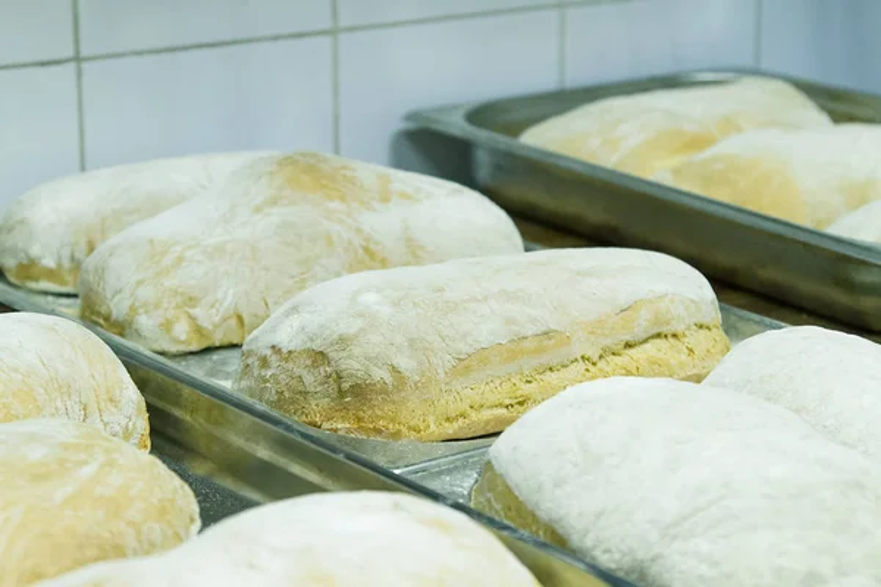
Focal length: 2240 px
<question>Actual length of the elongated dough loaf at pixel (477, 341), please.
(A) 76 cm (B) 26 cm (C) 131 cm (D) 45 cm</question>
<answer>B</answer>
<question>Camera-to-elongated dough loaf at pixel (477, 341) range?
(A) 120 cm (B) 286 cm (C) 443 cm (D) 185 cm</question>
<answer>A</answer>
